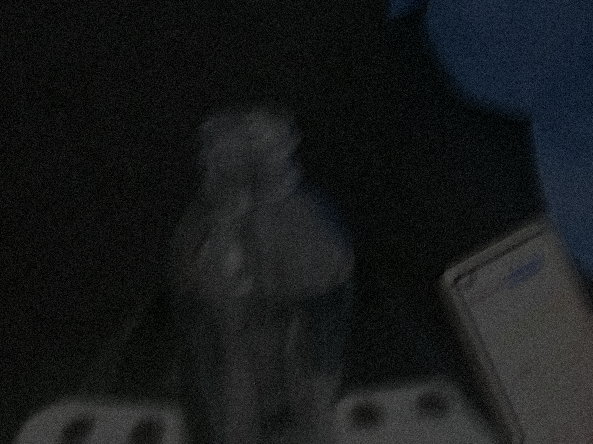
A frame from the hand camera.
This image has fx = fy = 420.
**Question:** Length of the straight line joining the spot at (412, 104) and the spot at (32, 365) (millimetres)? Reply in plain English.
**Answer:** Around 218 millimeters.

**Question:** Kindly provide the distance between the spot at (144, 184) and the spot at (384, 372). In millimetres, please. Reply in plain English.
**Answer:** The distance is about 146 millimeters.

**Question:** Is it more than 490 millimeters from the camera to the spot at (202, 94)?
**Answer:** No

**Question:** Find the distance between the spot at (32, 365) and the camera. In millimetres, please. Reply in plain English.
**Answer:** Close to 180 millimeters.

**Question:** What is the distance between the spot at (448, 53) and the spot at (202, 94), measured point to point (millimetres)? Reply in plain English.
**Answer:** 123 millimeters

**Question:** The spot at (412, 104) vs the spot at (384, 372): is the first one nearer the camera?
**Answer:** No

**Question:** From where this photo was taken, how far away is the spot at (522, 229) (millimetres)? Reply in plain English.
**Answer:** Roughly 228 millimeters.

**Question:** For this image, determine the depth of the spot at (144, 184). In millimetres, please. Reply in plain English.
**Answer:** Looks like 195 millimeters.

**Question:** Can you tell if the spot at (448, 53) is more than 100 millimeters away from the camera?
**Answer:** Yes

